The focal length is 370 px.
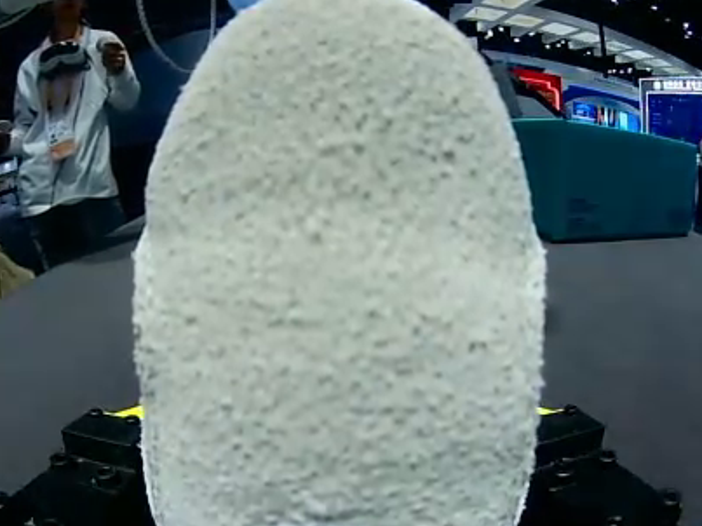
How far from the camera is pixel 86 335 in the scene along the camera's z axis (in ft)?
0.687

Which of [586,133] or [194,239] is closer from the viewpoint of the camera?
[194,239]

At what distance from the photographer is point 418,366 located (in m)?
0.047

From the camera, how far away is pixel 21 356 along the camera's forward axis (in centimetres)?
17.4

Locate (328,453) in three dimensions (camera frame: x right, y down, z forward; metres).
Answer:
(-0.003, 0.025, 0.044)

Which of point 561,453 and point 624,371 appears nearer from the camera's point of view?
point 561,453

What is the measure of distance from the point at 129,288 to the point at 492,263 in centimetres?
32.7

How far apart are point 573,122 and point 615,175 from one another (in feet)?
0.300

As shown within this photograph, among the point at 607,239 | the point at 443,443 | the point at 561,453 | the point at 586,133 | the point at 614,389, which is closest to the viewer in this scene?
the point at 443,443

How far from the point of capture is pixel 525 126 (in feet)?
1.349

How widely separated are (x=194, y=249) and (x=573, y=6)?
27.123ft

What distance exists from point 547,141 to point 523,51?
7.310 m

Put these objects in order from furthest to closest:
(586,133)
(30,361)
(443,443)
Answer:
1. (586,133)
2. (30,361)
3. (443,443)

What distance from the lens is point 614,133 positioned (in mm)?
336

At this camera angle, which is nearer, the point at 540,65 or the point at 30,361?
the point at 30,361

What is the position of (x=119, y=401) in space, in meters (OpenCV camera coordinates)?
(-0.115, 0.070, 0.150)

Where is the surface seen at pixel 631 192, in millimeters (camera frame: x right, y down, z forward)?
(359, -89, 365)

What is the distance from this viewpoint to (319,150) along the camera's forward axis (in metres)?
0.051

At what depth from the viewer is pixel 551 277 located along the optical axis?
0.286 m

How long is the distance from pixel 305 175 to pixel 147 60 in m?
3.011

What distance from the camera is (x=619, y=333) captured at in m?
0.192

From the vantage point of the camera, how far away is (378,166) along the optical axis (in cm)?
5.1

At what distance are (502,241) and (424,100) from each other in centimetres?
2.5
